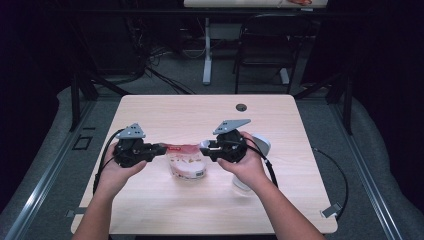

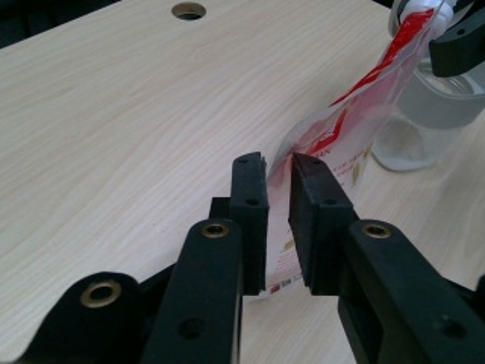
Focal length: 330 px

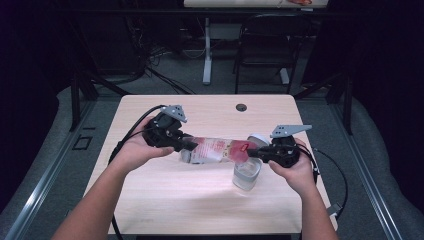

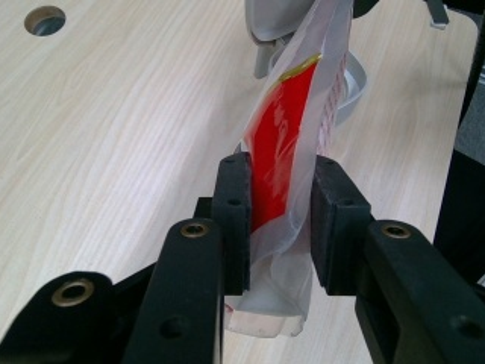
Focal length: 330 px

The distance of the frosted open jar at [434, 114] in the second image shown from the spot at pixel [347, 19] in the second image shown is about thirty centimetres.
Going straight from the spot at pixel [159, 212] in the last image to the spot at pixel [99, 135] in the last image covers eleven centimetres.
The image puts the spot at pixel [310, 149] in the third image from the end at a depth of twelve centimetres.
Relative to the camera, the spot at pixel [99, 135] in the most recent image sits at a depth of thirty-six centimetres.
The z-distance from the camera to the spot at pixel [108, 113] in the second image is thirty-five centimetres.
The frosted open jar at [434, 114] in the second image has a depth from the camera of twenty-seven centimetres.
